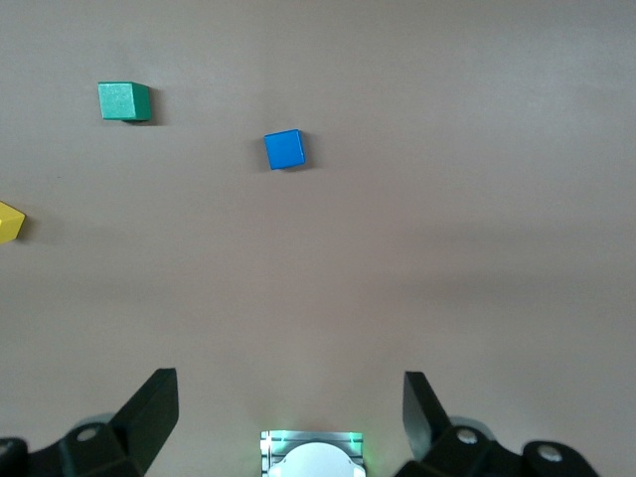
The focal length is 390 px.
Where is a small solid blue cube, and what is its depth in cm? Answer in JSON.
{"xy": [285, 153], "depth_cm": 55.0}
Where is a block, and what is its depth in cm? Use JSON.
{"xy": [124, 99], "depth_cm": 52.6}
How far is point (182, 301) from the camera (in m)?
0.656
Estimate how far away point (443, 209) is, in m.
0.612
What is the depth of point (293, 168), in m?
0.598
